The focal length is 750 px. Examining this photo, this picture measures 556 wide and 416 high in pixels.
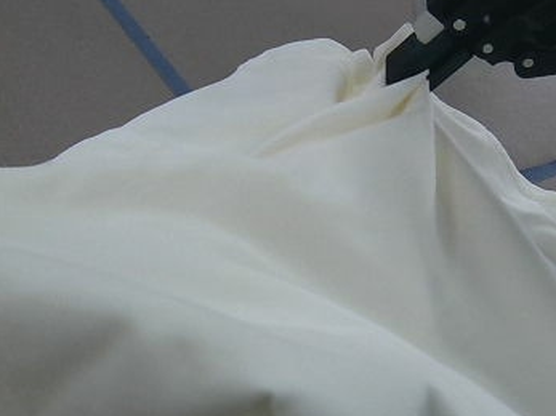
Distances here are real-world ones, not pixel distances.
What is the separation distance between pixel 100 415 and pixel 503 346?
0.15 meters

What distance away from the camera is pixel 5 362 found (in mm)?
181

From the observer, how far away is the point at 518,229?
28.1 centimetres

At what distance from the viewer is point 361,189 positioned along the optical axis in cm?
27.3

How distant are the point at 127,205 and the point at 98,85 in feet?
0.38

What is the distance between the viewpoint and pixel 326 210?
26.1 cm

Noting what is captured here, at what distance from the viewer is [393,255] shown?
0.870 ft

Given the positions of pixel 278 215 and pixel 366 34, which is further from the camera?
pixel 366 34

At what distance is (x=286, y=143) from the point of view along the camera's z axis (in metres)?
0.28

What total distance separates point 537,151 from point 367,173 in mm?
200

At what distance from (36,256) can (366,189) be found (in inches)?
4.88

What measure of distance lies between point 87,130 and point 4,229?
11.0cm

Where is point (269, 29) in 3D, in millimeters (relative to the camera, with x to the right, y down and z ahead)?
(-4, -99, 425)

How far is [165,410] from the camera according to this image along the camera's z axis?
0.582 ft

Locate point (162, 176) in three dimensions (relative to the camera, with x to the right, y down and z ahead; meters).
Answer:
(-0.038, -0.010, 0.252)

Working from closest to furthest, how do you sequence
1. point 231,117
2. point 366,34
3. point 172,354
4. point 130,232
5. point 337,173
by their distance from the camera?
point 172,354 < point 130,232 < point 337,173 < point 231,117 < point 366,34

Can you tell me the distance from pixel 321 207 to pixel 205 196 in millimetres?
40

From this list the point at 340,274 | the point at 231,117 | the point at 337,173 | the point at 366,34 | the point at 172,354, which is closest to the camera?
the point at 172,354

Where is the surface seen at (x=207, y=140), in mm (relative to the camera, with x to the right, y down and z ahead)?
(-27, -26, 291)

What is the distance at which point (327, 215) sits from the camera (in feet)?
0.85

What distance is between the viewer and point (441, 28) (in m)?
0.30

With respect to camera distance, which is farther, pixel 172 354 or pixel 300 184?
pixel 300 184

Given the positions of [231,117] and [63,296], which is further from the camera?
[231,117]
